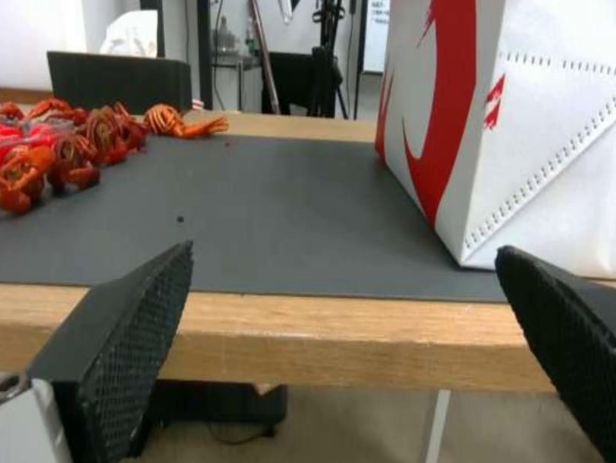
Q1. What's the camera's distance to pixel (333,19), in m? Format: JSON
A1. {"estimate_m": 2.082}

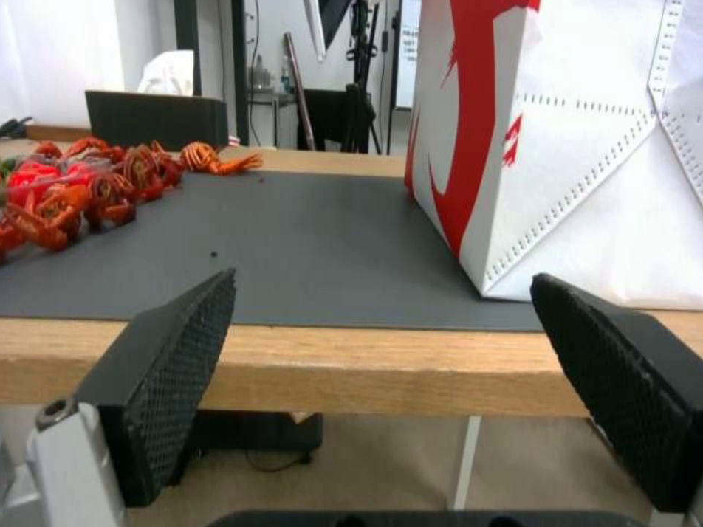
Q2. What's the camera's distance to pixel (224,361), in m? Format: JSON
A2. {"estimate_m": 0.173}

